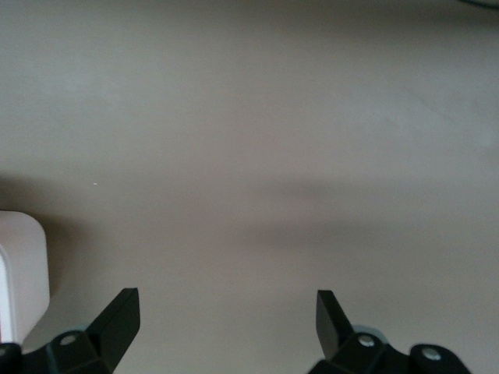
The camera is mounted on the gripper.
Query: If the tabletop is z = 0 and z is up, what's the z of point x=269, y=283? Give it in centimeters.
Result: 0.0 cm.
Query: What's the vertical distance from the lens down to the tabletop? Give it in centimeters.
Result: 51.3 cm.
